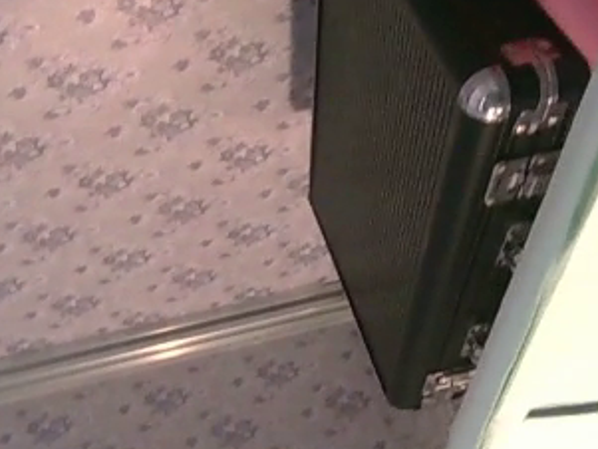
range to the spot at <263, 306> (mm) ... 910
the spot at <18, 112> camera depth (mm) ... 618
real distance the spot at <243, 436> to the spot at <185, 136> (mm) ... 344
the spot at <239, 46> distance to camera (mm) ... 631
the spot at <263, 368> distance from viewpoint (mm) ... 889
